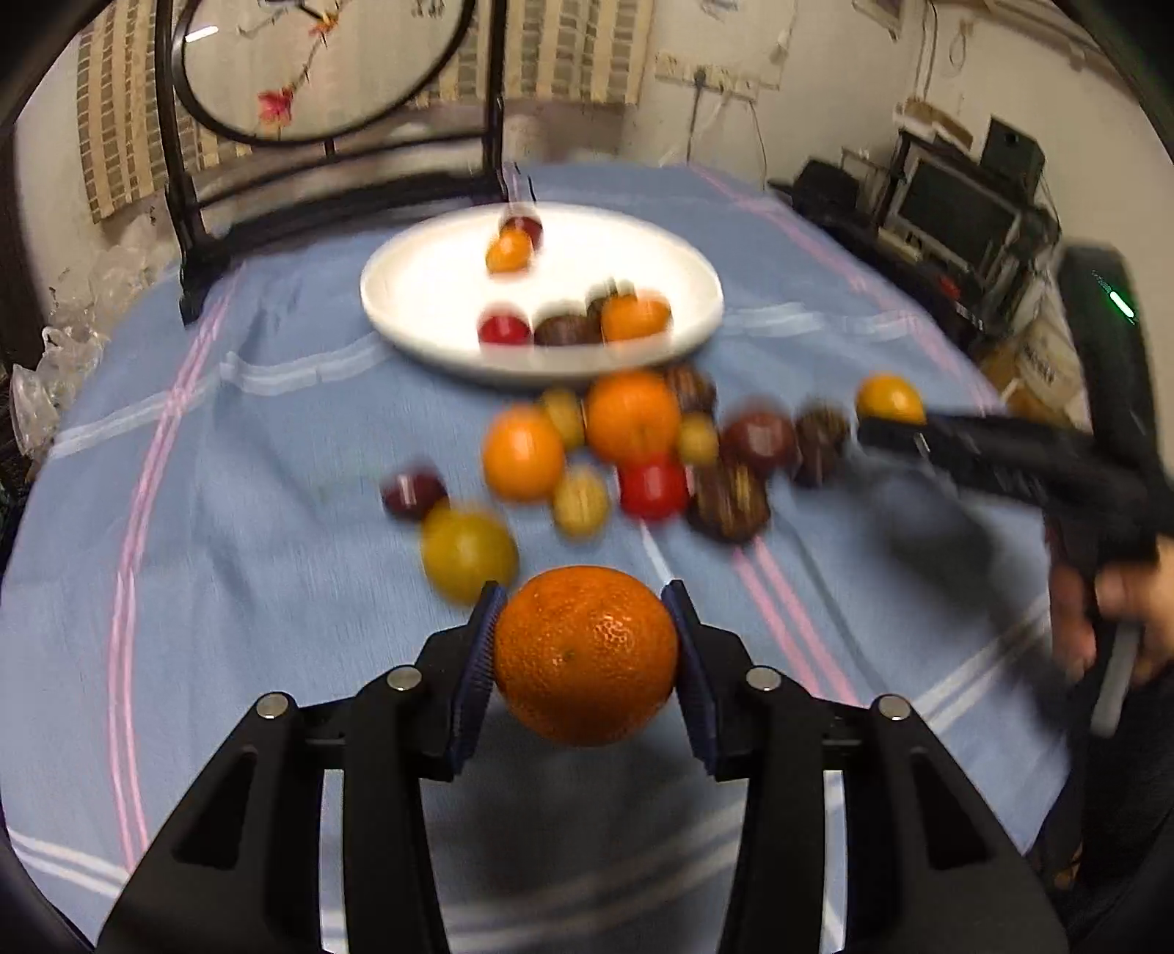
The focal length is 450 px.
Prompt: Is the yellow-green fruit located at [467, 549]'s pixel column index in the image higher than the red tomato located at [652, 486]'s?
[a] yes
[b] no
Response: [b] no

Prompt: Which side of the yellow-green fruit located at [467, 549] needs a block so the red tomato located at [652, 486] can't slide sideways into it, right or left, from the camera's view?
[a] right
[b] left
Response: [a] right

